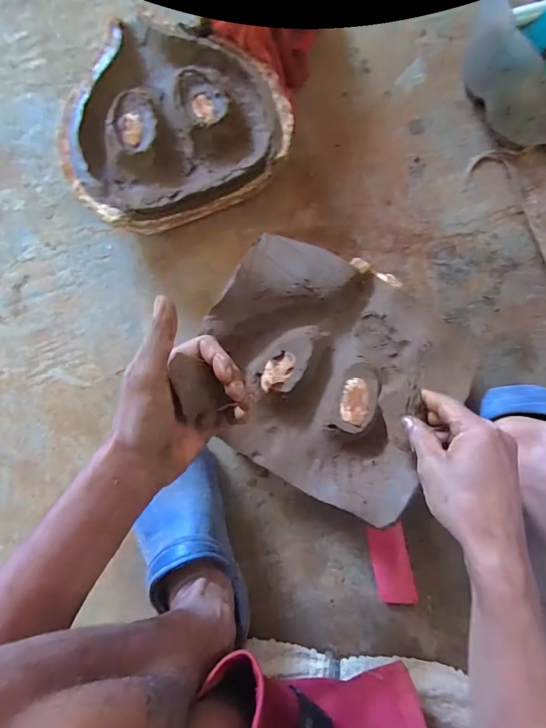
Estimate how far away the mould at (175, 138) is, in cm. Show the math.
Opposite edges: (60, 125), (293, 125)
Real size ≈ 30.1 cm
Size in pixels = 293 - 60 = 233 px
Focal length ≈ 400 px
Distance = focal length * real size / size in pixels = 400 * 30.1 / 233 = 51.7 cm
